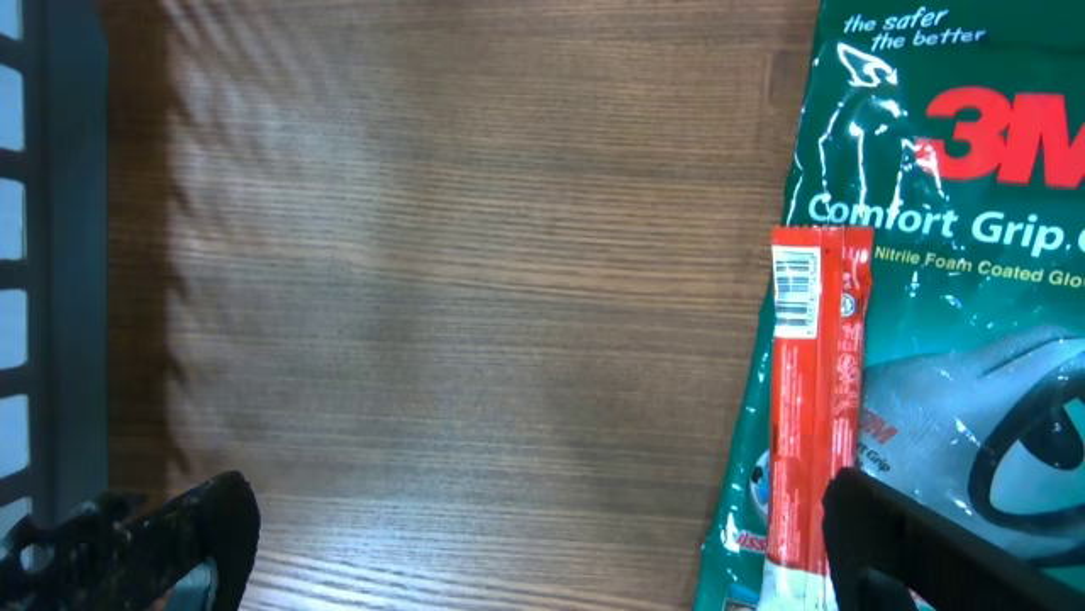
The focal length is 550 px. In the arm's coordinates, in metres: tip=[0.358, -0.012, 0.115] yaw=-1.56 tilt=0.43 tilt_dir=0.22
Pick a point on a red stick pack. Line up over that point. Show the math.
Red stick pack: pixel (819, 253)
Going straight down, the gripper lands at: (571, 381)
Gap right in the picture ~ 0.087 m
Gap up in the picture ~ 0.050 m
Picture right, in the arm's axes = (cos(yaw), sin(yaw)) = (cos(-1.56), sin(-1.56)) = (0.011, -1.000)
Picture up, in the arm's axes = (-sin(yaw), cos(yaw)) = (1.000, 0.011)
Move = gap right * picture right + gap up * picture up = 0.087 * (0.011, -1.000) + 0.050 * (1.000, 0.011) = (0.051, -0.086) m
Target = tip + move = (0.358, -0.012) + (0.051, -0.086) = (0.409, -0.098) m
Length of the move = sqrt(0.051**2 + (-0.086)**2) = 0.100 m
Lined up before the move (within 0.02 m)? 0.100 >= 0.02, so no
